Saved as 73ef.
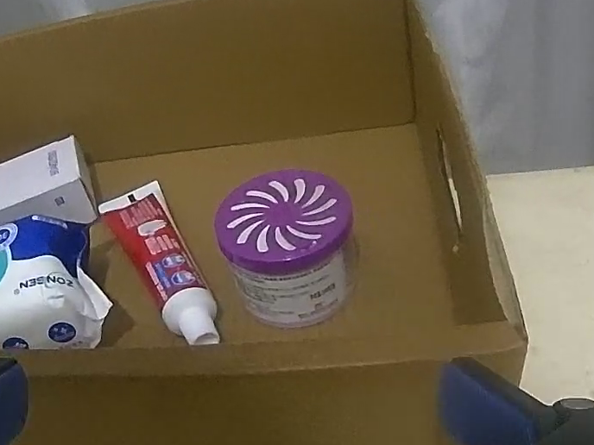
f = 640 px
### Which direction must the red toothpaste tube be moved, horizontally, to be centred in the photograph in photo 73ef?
right

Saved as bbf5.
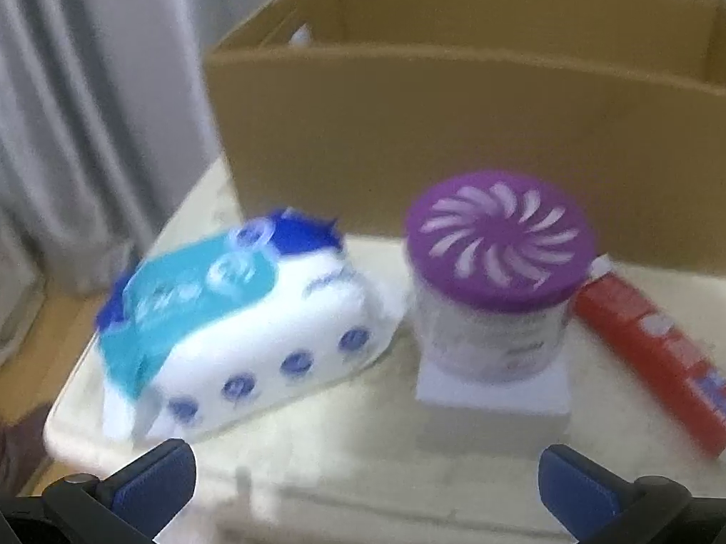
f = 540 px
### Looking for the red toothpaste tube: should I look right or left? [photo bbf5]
right

